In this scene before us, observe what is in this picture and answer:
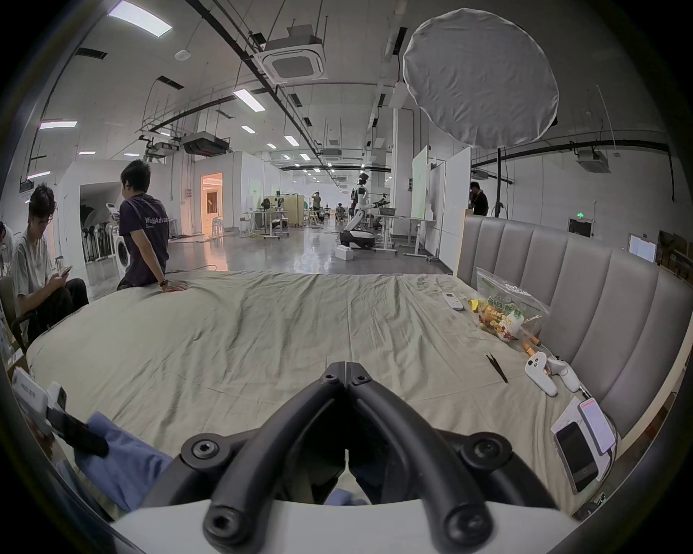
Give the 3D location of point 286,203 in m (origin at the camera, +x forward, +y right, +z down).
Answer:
(6.601, -2.106, -2.560)

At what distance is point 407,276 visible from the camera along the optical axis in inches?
40.74

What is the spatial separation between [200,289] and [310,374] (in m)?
0.71

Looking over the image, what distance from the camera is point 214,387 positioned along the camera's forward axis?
1.040ft

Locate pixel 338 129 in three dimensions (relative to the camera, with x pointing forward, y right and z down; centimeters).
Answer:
(630.4, -32.8, -547.3)

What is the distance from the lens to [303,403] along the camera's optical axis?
0.226ft

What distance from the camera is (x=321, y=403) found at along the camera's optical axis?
0.237 ft

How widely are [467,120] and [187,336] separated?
154.6 centimetres

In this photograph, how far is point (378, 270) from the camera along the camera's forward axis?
9.317ft

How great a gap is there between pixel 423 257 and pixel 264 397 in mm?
3842

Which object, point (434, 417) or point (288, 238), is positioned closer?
point (434, 417)

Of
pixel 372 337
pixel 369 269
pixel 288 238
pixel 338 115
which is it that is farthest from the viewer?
pixel 338 115

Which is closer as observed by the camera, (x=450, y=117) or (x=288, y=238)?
(x=450, y=117)

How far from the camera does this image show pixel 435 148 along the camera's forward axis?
5.12m

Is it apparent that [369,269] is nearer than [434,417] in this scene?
No

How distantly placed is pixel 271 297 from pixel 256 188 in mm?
7361

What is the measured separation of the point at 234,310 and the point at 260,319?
12.1 centimetres

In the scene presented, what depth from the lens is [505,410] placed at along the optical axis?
10.47 inches

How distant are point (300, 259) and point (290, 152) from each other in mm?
5575

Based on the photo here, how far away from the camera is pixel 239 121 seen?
16.954 ft

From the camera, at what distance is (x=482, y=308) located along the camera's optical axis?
54.0 cm

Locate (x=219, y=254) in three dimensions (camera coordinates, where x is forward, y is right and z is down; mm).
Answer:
(3777, -2696, -488)

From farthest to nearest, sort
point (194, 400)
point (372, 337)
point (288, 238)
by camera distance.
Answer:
point (288, 238) → point (372, 337) → point (194, 400)
